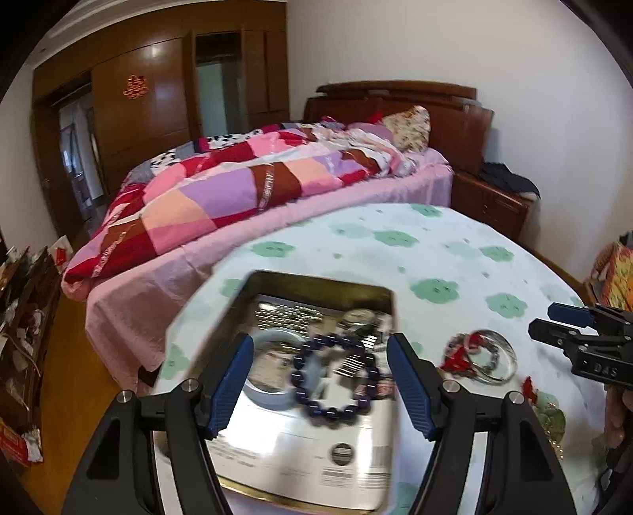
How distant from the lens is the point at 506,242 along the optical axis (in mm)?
353

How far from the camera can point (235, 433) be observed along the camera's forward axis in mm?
150

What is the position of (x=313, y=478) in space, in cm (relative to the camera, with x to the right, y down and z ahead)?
(-0.4, 14.5, 12.6)

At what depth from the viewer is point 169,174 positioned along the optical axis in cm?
81.7

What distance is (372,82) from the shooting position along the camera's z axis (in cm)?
162.8

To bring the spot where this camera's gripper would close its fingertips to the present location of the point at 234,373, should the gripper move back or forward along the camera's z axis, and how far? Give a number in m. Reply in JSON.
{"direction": "back", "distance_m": 0.045}

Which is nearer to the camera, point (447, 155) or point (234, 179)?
point (234, 179)

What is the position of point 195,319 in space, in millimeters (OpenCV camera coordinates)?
(-140, 52, 247)

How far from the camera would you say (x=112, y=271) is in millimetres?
541

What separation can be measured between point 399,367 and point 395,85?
7.043 feet

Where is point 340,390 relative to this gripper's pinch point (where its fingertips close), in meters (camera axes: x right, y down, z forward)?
(0.018, 0.064, 0.059)

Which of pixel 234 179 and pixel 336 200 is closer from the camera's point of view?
pixel 234 179

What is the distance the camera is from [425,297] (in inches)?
10.83

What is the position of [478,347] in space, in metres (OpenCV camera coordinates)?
(0.167, 0.078, 0.208)

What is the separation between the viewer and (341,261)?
333 millimetres

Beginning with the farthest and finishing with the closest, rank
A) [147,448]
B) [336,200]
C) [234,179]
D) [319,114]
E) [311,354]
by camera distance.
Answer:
1. [319,114]
2. [336,200]
3. [234,179]
4. [311,354]
5. [147,448]

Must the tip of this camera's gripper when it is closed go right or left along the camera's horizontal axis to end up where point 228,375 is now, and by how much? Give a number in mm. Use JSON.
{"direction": "left", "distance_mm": 33}

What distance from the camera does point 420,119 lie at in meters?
1.31

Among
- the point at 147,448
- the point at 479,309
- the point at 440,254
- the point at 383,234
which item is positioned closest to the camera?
the point at 147,448

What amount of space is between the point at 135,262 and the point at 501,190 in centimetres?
174.1

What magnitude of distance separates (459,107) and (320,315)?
5.640 feet

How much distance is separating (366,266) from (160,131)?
123.51 inches

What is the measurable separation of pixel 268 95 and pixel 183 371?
3.55 meters

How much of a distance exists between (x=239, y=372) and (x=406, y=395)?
0.07 meters

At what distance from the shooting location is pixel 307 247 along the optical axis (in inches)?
14.10

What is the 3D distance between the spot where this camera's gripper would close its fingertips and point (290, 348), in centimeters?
10.0

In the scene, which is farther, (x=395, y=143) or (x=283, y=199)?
(x=395, y=143)
